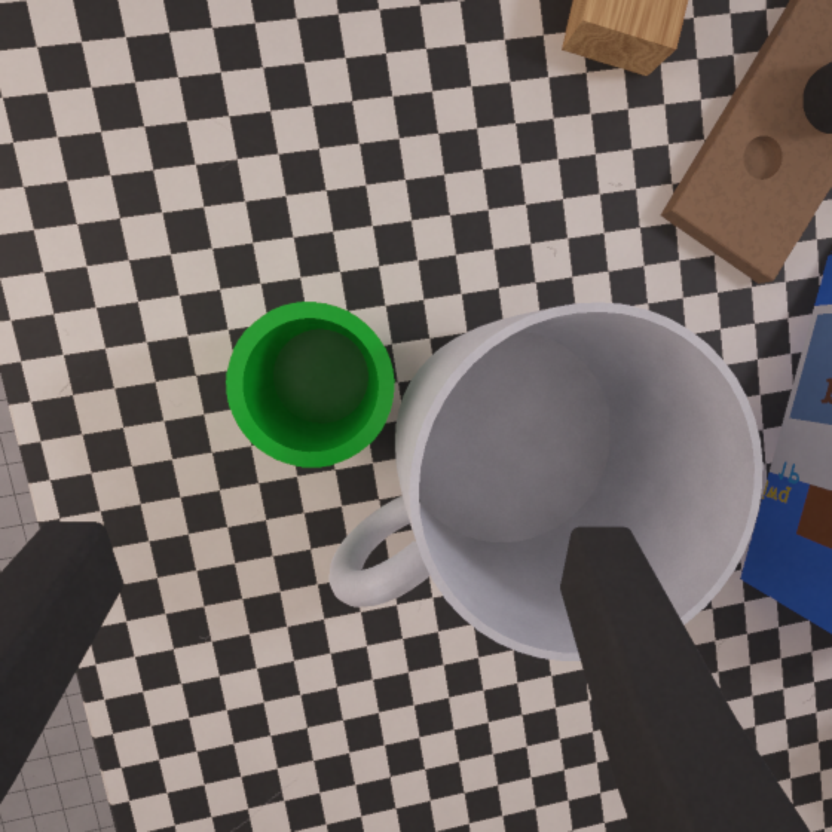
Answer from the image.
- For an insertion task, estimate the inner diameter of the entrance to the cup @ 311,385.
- Approx. 37 millimeters.
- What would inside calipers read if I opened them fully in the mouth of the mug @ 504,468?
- Approx. 86 millimeters.
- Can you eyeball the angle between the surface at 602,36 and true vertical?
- Approx. 0°.
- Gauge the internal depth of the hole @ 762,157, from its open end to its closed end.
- Approx. 4 millimeters.
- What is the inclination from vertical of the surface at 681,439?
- Approx. 1°.
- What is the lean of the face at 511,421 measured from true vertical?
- Approx. 90°.
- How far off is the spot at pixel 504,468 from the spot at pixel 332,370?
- Approx. 75 millimeters.
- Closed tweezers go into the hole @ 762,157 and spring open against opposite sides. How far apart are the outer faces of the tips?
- Approx. 16 millimeters.
